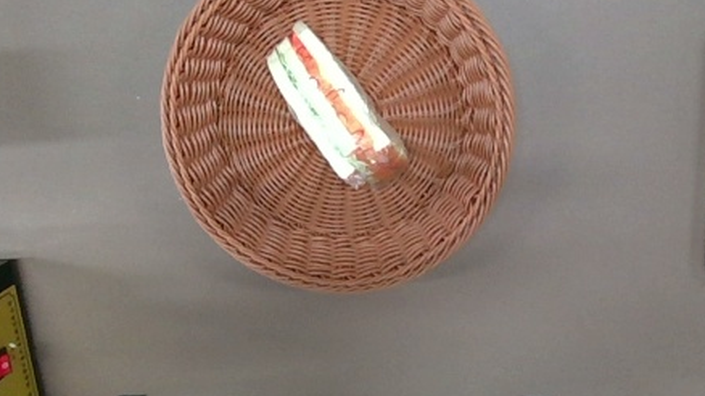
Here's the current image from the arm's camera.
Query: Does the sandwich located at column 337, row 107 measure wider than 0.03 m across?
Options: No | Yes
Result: Yes
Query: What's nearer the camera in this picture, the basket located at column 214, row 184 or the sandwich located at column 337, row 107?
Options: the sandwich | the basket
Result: the sandwich
